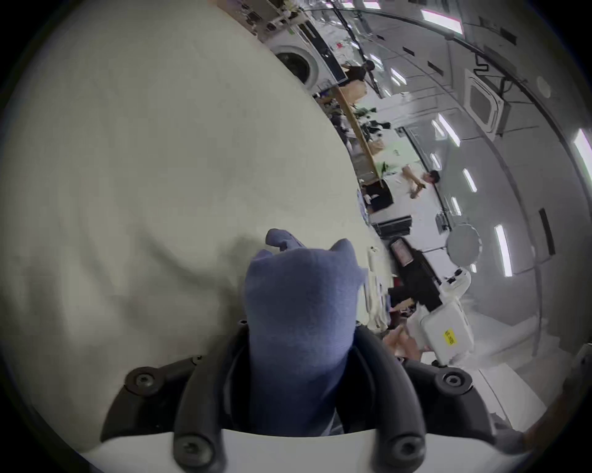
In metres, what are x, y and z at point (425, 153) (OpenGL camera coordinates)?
(5.674, 3.694, -5.793)

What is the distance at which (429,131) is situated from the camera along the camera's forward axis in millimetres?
5516

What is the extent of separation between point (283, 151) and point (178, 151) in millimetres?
217

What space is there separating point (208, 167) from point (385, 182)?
8.950ft

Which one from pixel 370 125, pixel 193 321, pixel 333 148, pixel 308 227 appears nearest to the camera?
pixel 193 321

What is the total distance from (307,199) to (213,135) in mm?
220

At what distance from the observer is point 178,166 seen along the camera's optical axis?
0.13 metres

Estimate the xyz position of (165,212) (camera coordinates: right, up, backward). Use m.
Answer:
(-0.104, 0.019, -0.113)

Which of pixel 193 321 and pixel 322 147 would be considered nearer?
pixel 193 321

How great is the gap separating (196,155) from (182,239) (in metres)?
0.09

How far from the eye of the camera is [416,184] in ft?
6.86

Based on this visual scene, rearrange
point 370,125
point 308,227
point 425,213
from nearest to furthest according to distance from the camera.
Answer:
point 308,227 → point 370,125 → point 425,213

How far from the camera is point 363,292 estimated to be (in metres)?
0.57

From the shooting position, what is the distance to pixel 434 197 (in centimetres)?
518.1

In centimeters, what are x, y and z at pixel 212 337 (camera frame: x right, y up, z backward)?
(-7.0, -8.5, -12.2)

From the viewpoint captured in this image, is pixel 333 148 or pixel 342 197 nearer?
pixel 342 197

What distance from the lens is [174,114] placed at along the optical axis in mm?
124

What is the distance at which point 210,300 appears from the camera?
131mm

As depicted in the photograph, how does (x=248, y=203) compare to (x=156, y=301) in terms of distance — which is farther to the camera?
(x=248, y=203)

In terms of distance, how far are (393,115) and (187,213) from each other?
729.1 centimetres

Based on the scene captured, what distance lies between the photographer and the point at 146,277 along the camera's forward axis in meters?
0.09

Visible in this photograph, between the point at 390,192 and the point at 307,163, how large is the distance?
2433 millimetres

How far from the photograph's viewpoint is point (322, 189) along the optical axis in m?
0.45
